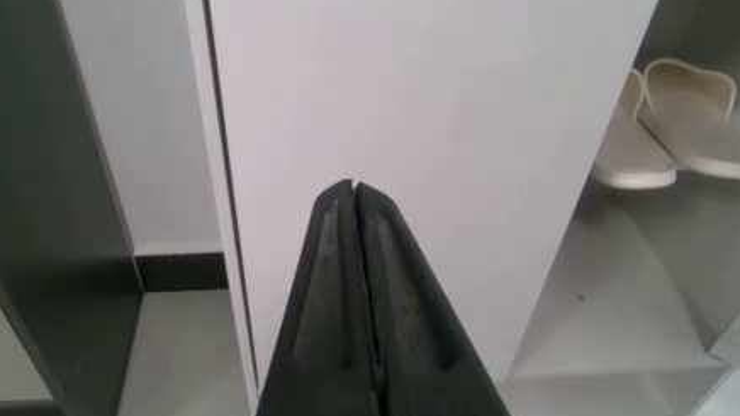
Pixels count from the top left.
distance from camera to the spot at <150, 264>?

~762 mm

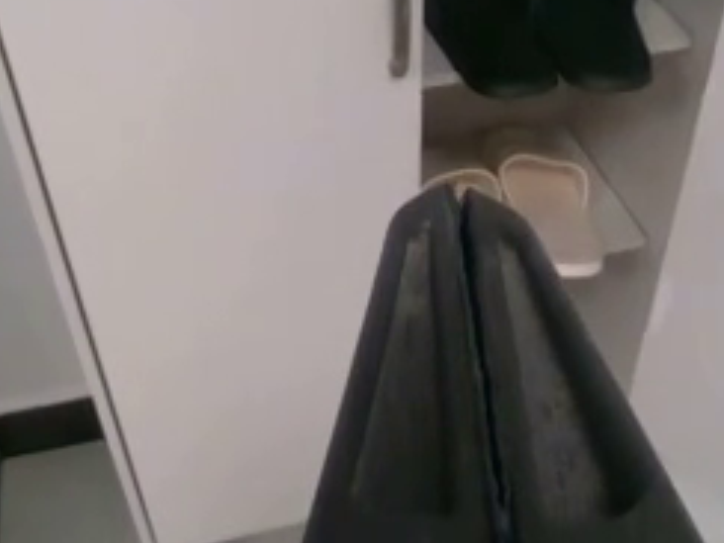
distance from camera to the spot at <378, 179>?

~668 mm

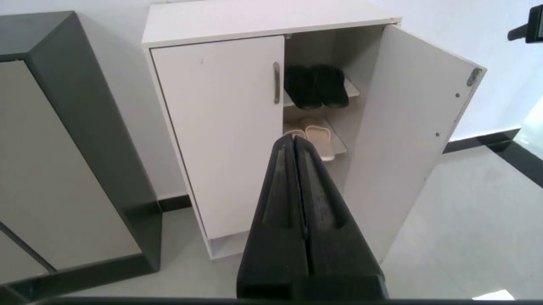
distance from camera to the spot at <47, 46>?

~514 mm

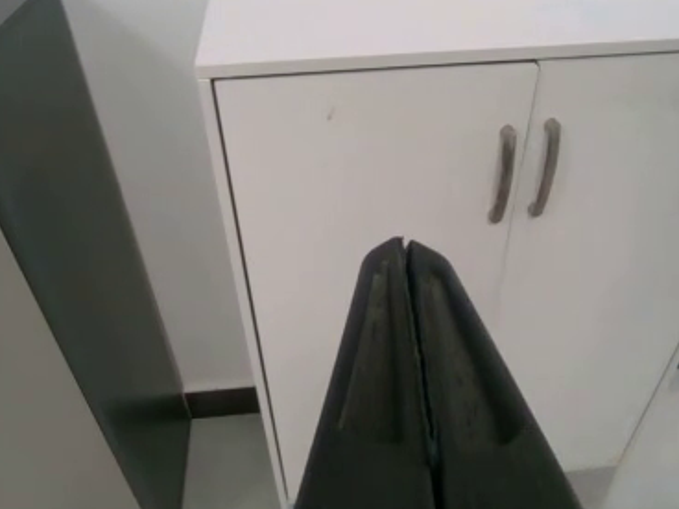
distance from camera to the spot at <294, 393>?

~689 mm

